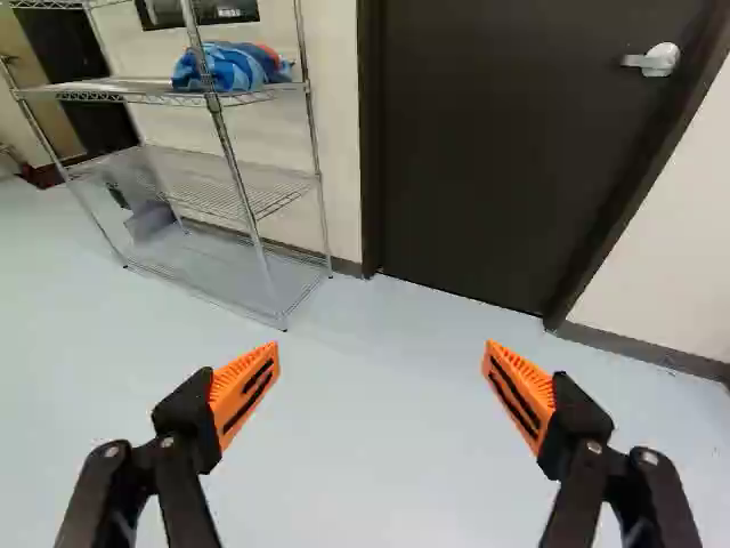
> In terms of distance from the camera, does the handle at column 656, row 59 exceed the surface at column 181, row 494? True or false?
True.
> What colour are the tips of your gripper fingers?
The tips of your gripper fingers are orange.
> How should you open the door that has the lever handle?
Hold the lever firmly, turn it until the latch releases, then gently move the door.
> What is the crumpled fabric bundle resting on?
A wire rack shelf
